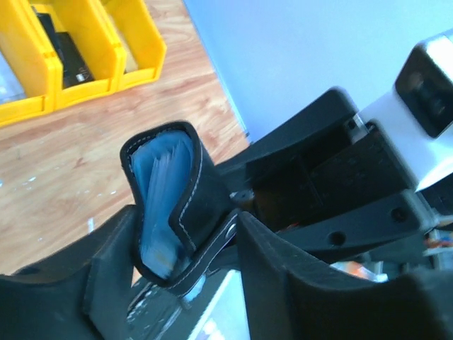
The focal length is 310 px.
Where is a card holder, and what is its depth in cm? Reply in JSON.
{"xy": [185, 205], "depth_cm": 12.9}
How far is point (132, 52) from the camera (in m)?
0.583
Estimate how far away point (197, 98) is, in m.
0.733
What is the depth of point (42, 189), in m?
0.405
